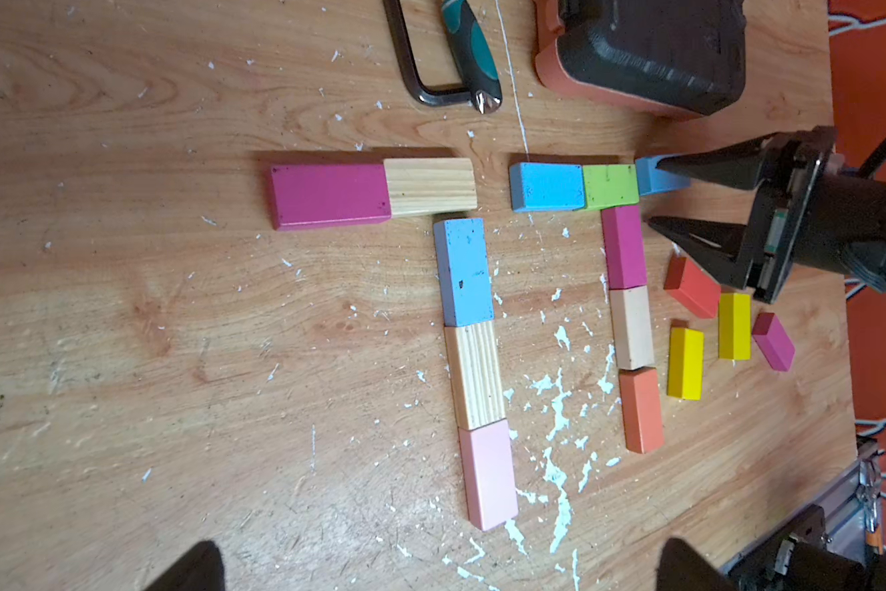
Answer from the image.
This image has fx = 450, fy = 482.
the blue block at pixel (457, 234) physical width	3.2 centimeters
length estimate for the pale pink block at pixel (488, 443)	6.1 centimeters
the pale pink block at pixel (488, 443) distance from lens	28.1 centimeters
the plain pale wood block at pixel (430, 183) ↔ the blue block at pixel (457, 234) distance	3.1 centimeters
